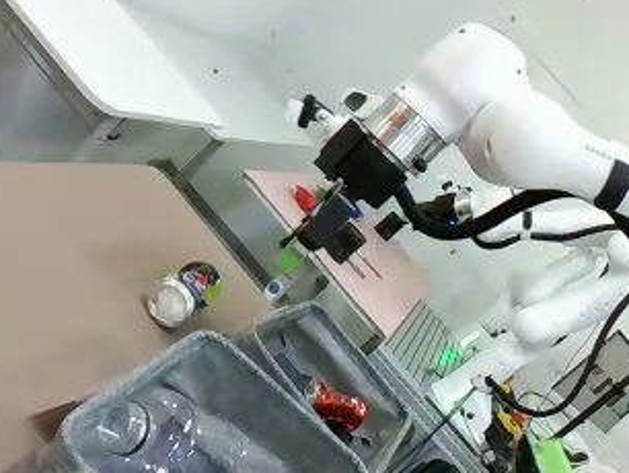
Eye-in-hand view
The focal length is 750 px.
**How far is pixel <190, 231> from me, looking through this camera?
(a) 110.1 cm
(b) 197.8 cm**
(a)

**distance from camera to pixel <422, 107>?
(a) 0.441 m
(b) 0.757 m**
(b)

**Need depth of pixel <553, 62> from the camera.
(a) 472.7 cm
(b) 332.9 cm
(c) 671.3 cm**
(b)

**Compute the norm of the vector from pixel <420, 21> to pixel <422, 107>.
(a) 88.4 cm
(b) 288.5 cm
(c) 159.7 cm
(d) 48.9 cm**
(b)

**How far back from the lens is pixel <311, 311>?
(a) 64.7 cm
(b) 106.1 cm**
(b)

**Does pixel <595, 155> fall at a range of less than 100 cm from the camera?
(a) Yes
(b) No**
(a)

